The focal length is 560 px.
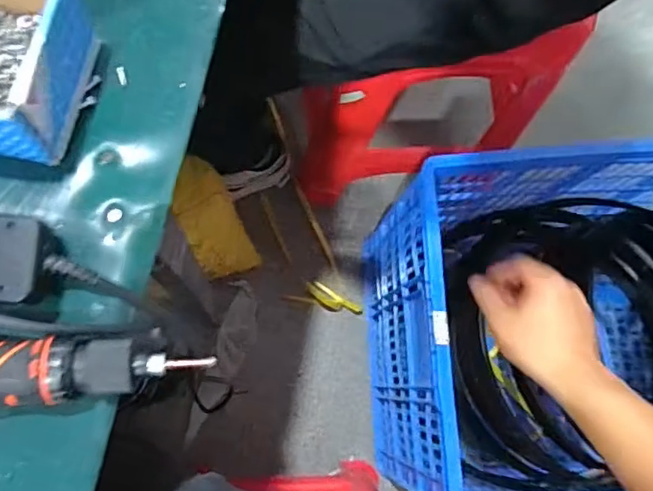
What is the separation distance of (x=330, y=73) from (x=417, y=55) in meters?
0.099

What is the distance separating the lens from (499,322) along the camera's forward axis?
0.535 m

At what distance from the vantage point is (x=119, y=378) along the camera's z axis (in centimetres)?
30.4

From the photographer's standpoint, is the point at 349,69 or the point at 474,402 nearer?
the point at 349,69

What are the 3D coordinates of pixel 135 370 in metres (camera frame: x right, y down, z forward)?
(-0.112, 0.073, 0.309)

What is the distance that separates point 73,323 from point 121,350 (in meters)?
0.060

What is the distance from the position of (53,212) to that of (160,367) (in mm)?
133

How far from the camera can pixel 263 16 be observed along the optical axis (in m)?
0.885

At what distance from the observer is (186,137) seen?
1.236ft

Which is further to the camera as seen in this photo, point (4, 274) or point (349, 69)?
point (349, 69)

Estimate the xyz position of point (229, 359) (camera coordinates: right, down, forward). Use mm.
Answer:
(-188, 218, 1039)

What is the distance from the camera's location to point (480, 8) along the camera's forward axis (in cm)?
57.9

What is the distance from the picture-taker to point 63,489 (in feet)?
1.046

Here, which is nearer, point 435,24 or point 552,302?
point 552,302

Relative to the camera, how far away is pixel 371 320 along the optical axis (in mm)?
1063

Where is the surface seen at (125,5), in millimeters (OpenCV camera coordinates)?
(-149, -177, 397)

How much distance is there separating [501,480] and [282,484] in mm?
372

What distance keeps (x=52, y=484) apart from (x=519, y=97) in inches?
29.85

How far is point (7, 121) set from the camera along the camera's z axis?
29.7 centimetres

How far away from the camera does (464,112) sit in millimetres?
1181

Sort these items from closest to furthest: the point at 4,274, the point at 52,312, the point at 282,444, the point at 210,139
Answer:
1. the point at 4,274
2. the point at 52,312
3. the point at 210,139
4. the point at 282,444

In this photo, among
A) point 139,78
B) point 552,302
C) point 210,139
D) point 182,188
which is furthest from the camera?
point 210,139

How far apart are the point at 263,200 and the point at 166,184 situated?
2.416 feet
